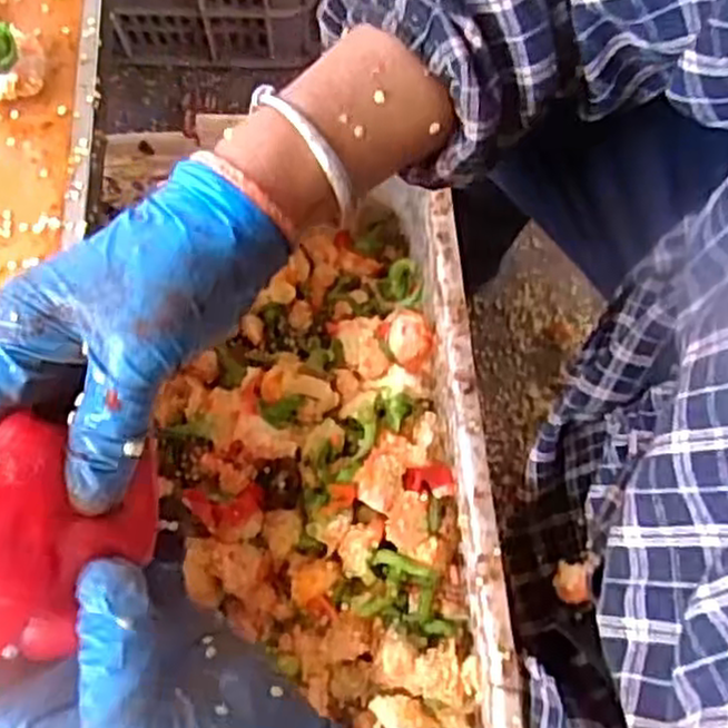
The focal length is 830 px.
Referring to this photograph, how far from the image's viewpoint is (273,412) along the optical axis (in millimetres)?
591

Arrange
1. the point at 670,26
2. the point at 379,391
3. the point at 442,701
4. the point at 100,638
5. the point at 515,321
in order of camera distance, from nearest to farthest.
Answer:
the point at 100,638 < the point at 670,26 < the point at 442,701 < the point at 379,391 < the point at 515,321

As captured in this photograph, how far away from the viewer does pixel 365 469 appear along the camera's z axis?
0.562 metres

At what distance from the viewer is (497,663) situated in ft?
1.658

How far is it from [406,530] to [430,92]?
12.62 inches

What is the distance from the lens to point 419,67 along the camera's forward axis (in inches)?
12.52

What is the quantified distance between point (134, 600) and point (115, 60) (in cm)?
80.4

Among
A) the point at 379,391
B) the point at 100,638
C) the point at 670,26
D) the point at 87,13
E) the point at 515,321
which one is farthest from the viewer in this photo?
the point at 515,321

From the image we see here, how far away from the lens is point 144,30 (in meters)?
0.861

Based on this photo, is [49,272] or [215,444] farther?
[215,444]

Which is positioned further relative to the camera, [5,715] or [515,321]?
[515,321]

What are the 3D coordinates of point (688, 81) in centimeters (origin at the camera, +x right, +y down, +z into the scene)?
(11.8, -10.3, 29.7)

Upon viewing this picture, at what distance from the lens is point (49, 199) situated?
461 millimetres

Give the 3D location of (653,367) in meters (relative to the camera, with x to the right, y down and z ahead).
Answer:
(0.159, 0.001, 0.465)

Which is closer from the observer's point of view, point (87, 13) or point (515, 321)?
point (87, 13)

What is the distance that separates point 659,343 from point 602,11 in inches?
7.96

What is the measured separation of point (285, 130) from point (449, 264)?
0.275 metres

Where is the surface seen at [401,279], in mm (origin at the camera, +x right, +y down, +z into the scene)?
(30, -71, 680)

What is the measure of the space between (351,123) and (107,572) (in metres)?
0.183

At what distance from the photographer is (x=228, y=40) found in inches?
34.46

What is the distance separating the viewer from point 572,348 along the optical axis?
2.783 ft

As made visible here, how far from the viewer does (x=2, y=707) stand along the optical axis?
28.0 centimetres

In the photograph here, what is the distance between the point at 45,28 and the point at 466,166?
30.8 cm
